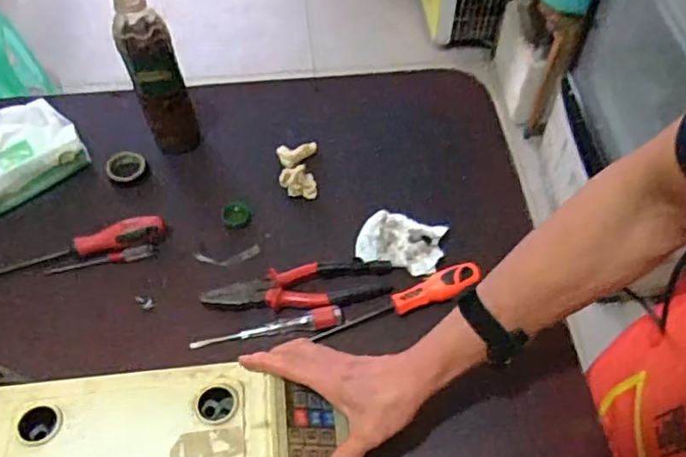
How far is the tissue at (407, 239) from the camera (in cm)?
71.1
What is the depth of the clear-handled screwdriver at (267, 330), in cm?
64.8
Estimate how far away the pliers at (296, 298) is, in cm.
66.3
